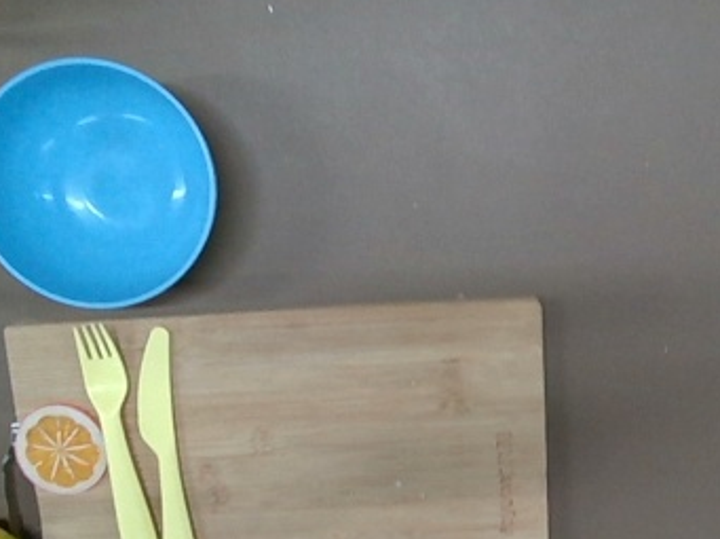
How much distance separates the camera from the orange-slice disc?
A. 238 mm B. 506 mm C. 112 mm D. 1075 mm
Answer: B
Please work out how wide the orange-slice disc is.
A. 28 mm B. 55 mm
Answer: B
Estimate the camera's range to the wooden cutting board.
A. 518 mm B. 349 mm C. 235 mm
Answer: A
